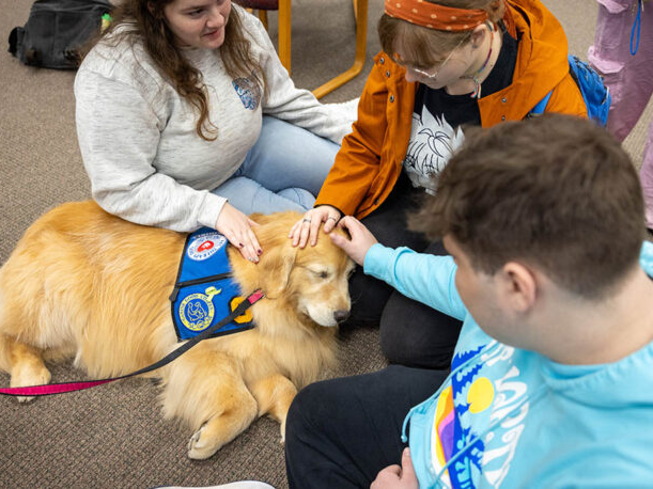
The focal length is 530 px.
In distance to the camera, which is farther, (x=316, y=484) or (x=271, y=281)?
(x=271, y=281)

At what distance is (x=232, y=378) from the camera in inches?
64.0

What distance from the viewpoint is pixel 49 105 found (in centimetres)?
295

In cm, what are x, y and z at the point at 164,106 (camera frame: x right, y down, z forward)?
(-49, -42, 163)

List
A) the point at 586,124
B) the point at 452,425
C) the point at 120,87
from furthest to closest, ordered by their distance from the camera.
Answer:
the point at 120,87, the point at 452,425, the point at 586,124

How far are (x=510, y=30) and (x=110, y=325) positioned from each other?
1.45 metres

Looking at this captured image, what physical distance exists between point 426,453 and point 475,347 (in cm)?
22

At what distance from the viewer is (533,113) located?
136 cm

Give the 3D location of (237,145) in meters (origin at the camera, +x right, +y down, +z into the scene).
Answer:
(-0.30, -0.34, 1.83)

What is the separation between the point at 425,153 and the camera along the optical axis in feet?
5.16

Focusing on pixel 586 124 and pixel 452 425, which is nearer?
pixel 586 124

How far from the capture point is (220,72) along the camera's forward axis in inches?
68.0

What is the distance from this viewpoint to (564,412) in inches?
29.0

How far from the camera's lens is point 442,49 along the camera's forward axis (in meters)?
1.19

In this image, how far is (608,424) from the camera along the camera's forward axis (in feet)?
2.24

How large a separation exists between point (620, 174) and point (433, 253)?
38.9 inches

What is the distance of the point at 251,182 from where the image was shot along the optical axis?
2.00 meters

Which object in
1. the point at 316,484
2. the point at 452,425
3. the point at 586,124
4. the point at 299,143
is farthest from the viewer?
the point at 299,143

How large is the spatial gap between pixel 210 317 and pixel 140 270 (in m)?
0.28

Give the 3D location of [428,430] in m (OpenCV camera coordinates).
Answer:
(0.20, 0.37, 1.03)

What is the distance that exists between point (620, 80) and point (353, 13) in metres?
2.11

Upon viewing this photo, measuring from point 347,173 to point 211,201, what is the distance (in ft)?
1.44

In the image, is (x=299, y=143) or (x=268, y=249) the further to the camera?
(x=299, y=143)
